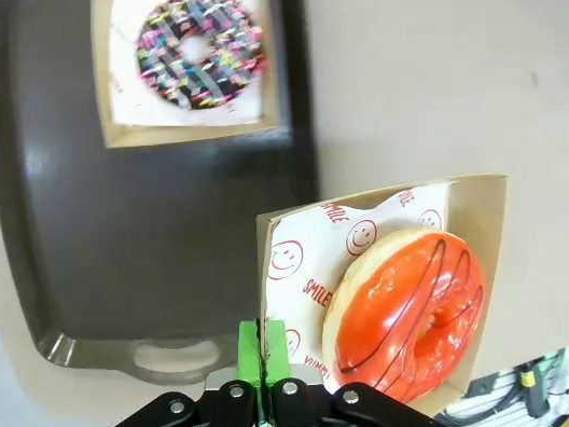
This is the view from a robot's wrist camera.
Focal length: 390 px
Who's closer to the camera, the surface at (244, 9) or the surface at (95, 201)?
Looks like the surface at (244, 9).

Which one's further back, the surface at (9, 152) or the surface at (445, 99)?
My answer is the surface at (445, 99).

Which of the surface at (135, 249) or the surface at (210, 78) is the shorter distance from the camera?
The surface at (210, 78) is closer to the camera.

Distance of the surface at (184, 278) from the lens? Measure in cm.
Estimated at 34.5 centimeters.

